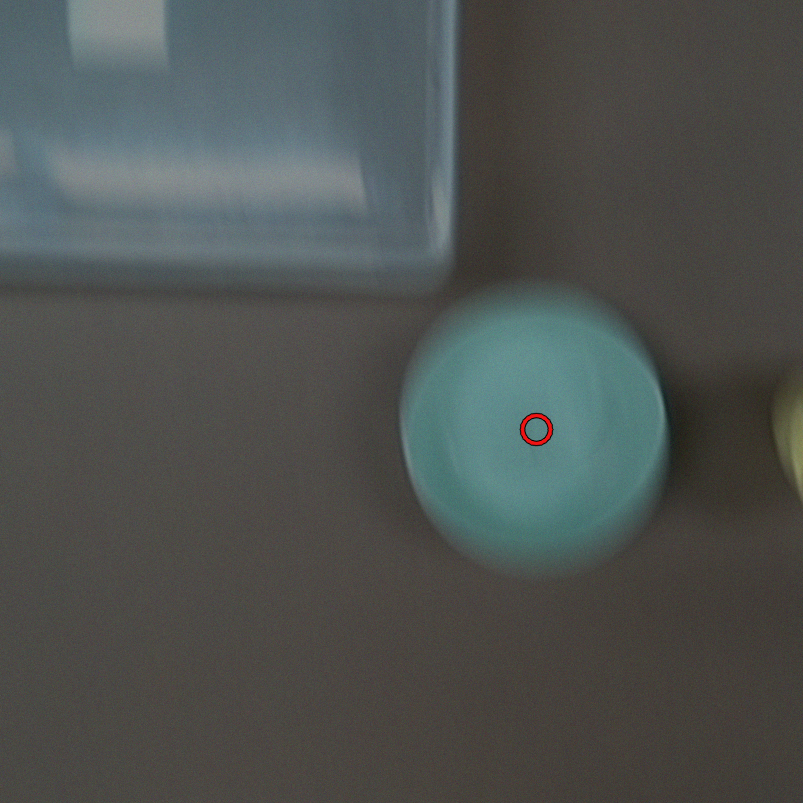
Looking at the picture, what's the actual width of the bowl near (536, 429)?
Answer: Roughly 4.9 inches.
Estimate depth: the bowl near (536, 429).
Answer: Roughly 22.1 inches.
